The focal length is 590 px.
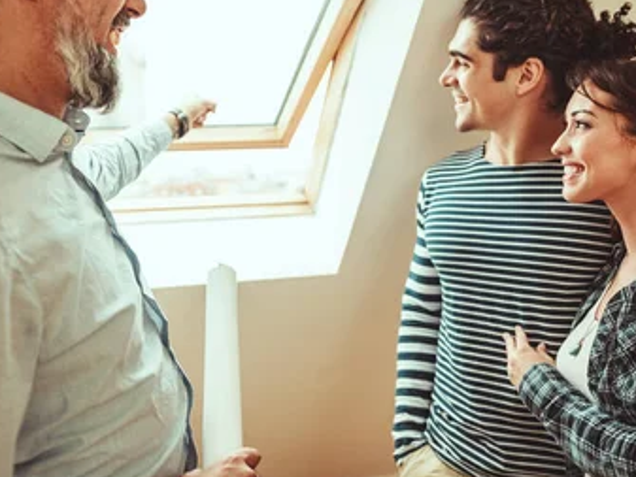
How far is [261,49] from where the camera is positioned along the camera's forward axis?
177cm

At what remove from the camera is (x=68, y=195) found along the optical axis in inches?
30.9

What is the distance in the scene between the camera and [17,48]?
76 cm

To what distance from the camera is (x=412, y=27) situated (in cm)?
136

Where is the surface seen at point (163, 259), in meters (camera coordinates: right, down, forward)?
(-0.47, 0.06, 1.75)

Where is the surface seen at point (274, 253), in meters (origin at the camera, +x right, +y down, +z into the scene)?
(-0.14, 0.04, 1.85)

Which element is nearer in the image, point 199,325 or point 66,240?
point 66,240

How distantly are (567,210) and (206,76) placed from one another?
1.10m

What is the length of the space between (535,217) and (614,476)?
0.53m

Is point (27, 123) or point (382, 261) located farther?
point (382, 261)

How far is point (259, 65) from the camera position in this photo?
181 centimetres

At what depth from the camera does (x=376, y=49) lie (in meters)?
1.54

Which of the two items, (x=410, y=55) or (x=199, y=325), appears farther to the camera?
(x=199, y=325)

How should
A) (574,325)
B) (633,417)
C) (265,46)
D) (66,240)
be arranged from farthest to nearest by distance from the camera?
(265,46)
(574,325)
(633,417)
(66,240)

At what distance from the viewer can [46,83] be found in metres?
0.79

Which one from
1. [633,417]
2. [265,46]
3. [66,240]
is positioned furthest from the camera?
[265,46]

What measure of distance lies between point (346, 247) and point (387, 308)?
1.14 ft

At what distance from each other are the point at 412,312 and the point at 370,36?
0.73 m

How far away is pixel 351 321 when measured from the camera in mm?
1988

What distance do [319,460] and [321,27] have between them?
161 cm

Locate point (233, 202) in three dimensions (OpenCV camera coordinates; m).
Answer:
(-0.29, -0.12, 1.97)

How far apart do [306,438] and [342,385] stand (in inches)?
10.8

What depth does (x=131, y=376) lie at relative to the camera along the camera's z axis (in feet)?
2.68
